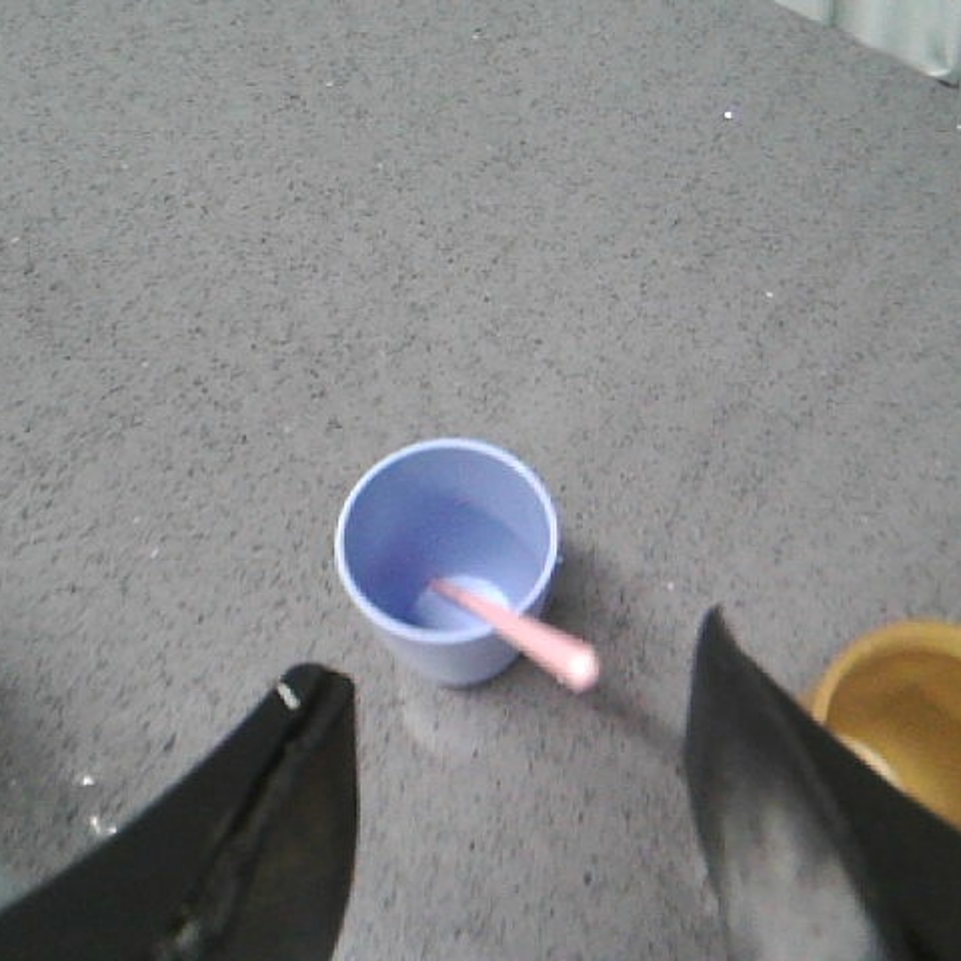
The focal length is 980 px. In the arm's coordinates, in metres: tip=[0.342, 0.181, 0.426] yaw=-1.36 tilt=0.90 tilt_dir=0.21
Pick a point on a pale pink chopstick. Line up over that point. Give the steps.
Pale pink chopstick: at (557, 651)
Spot straight below the gripper: (523, 959)
Offset right in the image ≈ 0.011 m
Offset up in the image ≈ 0.054 m
Image right, in the arm's axes = (cos(yaw), sin(yaw)) = (cos(-1.36), sin(-1.36)) = (0.209, -0.978)
Image up, in the arm's axes = (-sin(yaw), cos(yaw)) = (0.978, 0.209)
Move = offset right × image right + offset up × image up = 0.011 × (0.209, -0.978) + 0.054 × (0.978, 0.209) = (0.055, 0.001) m
Target = tip + move = (0.342, 0.181) + (0.055, 0.001) = (0.397, 0.182) m
Length of the move = √(0.055² + 0.001²) = 0.055 m
Lined up before the move (within 0.02 m)? 0.055 ≥ 0.02, so no
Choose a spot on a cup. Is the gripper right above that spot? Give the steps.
Cup: at (935, 701)
Spot straight below the gripper: (523, 959)
Offset right in the image ≈ 0.144 m
Offset up in the image ≈ 0.072 m
Image right, in the arm's axes = (cos(yaw), sin(yaw)) = (cos(-1.36), sin(-1.36)) = (0.209, -0.978)
Image up, in the arm's axes = (-sin(yaw), cos(yaw)) = (0.978, 0.209)
Move = offset right × image right + offset up × image up = 0.144 × (0.209, -0.978) + 0.072 × (0.978, 0.209) = (0.101, -0.126) m
Target = tip + move = (0.342, 0.181) + (0.101, -0.126) = (0.443, 0.055) m
Length of the move = √(0.101² + (-0.126)²) = 0.161 m
Lined up (within 0.02 m)? 0.161 ≥ 0.02, so no
